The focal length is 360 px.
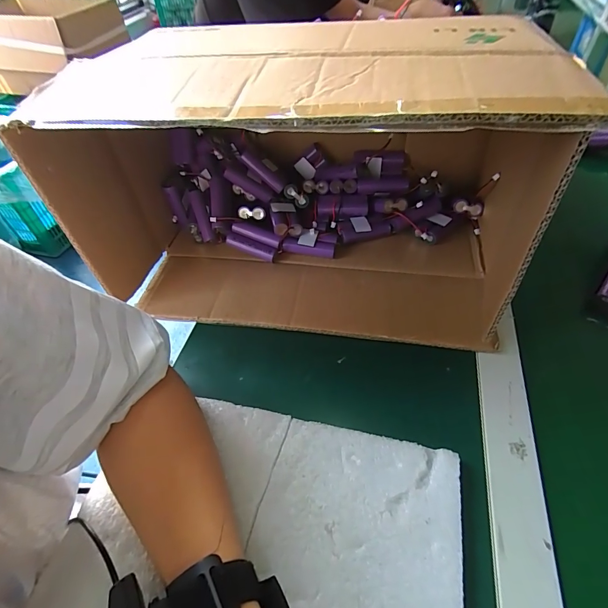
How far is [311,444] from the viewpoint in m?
0.298

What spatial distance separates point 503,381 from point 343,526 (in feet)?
0.658

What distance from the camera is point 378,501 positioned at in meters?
0.267

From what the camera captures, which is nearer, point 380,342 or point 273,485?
point 273,485

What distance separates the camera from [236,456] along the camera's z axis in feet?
0.974

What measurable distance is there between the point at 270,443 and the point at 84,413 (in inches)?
5.68

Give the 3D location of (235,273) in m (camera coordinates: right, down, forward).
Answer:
(-0.084, -0.038, 0.451)

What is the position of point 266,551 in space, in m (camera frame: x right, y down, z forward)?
(-0.026, 0.174, 0.251)

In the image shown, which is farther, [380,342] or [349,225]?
[349,225]

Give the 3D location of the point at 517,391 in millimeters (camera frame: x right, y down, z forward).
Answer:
(198, 81, 333)

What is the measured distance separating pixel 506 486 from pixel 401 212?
317 millimetres

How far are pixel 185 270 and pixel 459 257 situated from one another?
0.343 meters

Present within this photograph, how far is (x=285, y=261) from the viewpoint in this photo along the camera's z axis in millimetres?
461

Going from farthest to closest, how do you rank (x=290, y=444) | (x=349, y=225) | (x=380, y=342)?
(x=349, y=225) > (x=380, y=342) > (x=290, y=444)

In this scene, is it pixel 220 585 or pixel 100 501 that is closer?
pixel 220 585

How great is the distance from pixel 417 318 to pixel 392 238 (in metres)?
0.137

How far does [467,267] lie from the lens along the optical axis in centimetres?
43.5

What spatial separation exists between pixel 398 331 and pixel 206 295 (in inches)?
8.70

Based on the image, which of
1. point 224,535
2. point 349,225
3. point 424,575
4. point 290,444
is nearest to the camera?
point 224,535

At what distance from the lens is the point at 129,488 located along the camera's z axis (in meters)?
0.245

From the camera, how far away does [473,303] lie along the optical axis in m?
0.389

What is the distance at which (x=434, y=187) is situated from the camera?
45.9cm

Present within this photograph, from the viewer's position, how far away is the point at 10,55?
1.685 m
